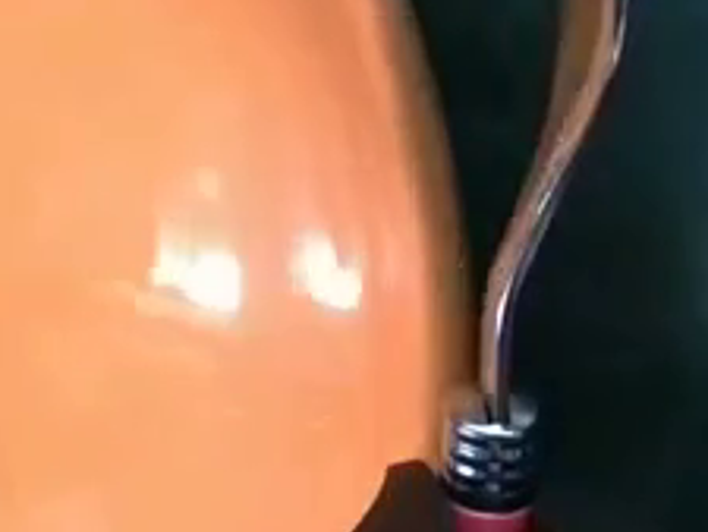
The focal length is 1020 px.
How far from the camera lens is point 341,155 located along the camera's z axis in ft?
0.508

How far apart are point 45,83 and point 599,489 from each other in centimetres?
13.3

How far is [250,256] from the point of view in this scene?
172 millimetres

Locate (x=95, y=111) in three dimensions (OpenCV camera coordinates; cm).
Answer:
(-4.8, -2.9, 19.6)

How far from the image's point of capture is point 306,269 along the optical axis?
16.3 cm

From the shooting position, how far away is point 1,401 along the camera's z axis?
0.752 feet

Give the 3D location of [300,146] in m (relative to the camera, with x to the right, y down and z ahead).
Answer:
(-0.008, -0.018, 0.161)

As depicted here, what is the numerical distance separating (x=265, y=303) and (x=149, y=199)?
3.4cm

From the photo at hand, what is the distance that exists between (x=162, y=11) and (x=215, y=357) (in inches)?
2.39

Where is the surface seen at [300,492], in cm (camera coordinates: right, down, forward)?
(-0.9, 3.8, 16.8)

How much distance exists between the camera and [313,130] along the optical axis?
0.158 metres

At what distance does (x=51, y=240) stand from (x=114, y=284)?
21 millimetres

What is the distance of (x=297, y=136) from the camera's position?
0.529 ft

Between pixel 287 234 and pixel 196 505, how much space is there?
58 millimetres

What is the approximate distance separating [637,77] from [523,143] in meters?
0.019

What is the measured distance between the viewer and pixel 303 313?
6.48 inches

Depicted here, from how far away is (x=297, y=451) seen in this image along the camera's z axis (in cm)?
16.9

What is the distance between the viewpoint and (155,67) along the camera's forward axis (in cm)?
18.3
